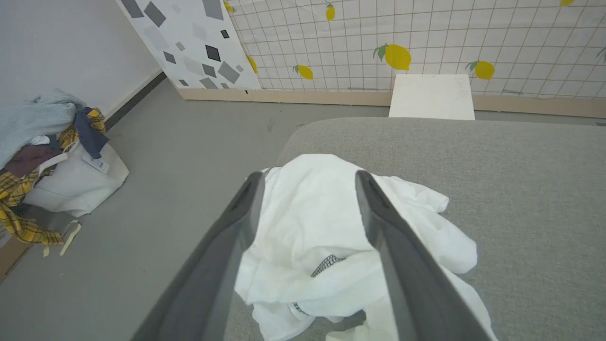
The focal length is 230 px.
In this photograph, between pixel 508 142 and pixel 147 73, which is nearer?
pixel 508 142

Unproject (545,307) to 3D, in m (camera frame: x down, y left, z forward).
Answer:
(0.119, -0.201, 0.173)

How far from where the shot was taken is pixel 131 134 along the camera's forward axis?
1.27 meters

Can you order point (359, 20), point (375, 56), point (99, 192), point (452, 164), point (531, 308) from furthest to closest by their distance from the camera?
1. point (99, 192)
2. point (375, 56)
3. point (359, 20)
4. point (452, 164)
5. point (531, 308)

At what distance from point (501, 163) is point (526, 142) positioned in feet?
0.17

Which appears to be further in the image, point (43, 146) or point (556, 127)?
point (43, 146)

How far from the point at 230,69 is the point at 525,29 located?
1.02 m

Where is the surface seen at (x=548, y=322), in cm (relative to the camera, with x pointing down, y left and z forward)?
(12.8, -19.8, 16.7)

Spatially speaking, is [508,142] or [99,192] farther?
[99,192]

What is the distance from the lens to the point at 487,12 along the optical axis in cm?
58.9

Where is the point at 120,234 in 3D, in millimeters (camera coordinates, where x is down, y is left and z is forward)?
(271, 661, 846)

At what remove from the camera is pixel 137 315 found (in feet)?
2.10

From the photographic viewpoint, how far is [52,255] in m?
0.86

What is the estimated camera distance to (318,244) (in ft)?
0.65

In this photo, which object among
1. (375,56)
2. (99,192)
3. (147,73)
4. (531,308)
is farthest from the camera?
(147,73)

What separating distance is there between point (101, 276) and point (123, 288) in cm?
11.6

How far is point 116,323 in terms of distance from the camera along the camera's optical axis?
0.64 m

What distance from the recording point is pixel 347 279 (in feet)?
0.55

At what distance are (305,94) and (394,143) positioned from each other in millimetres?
739

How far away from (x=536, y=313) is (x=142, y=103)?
1.82 meters

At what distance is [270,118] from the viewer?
1.06 m

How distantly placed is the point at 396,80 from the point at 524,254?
70.4cm

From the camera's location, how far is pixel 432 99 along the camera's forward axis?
2.280ft
